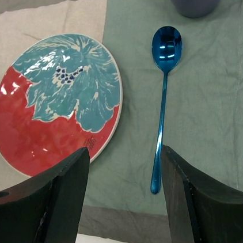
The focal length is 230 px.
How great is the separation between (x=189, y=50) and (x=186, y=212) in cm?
25.1

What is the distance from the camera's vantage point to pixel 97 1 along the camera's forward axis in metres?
0.36

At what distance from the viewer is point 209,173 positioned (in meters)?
0.24

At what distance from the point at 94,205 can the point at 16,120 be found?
0.585 ft

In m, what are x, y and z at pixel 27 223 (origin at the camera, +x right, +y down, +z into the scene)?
(-0.026, 0.028, 0.063)

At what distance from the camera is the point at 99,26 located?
34.5 cm

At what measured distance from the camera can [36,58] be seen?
360 millimetres

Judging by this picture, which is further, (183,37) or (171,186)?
(183,37)

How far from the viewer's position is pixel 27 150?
0.33 m

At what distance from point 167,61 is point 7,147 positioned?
0.26 m

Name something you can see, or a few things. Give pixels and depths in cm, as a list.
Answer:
- shiny blue metal spoon [163, 115]: 27.9 cm

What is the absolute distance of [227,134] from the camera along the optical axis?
0.25 meters

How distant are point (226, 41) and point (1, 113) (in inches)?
13.19

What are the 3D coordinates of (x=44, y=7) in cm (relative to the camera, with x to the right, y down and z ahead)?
(-13.0, -19.4, 39.0)

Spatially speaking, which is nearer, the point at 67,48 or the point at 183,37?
the point at 183,37

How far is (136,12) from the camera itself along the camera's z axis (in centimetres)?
32.9

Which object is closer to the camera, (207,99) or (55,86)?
(207,99)

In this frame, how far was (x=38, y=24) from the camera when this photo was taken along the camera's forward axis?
0.39 metres
